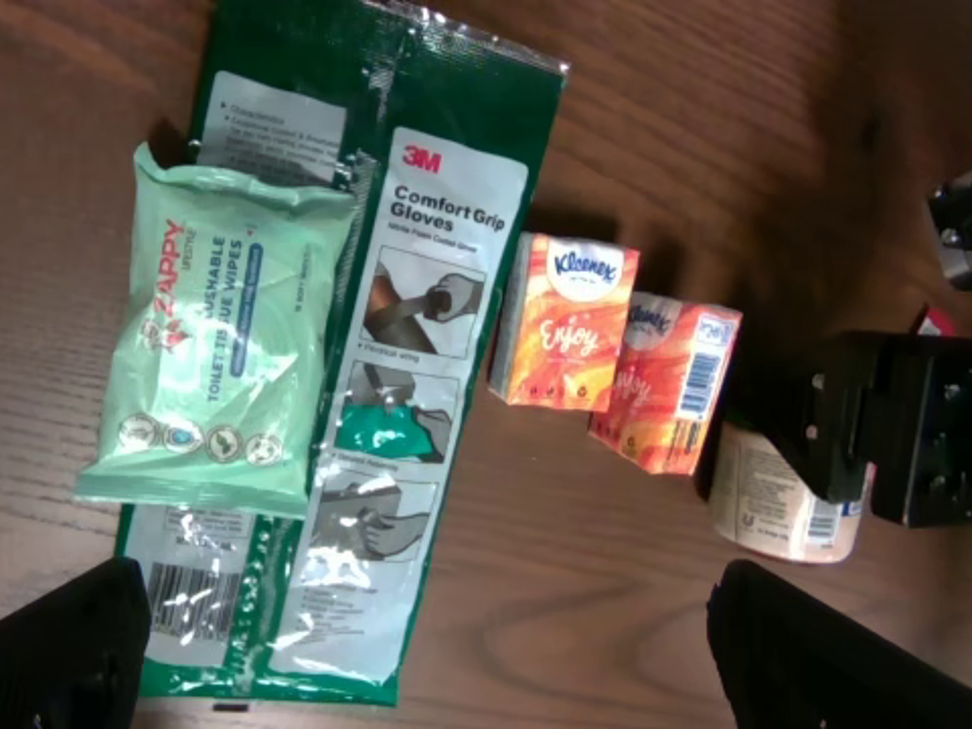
Input: On a mirror-reversed display of this view, which side of the green glove pack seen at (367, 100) would the barcode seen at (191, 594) show up on, right or left?
A: right
B: left
Output: A
Input: If an object at the centre and the barcode were listed from left to right, would the barcode be listed after or before the centre object?
A: after
B: before
Output: B
Input: Scanning this photo from top to bottom, which do you reach first, the green glove pack or the barcode?
A: the green glove pack
B: the barcode
Output: A
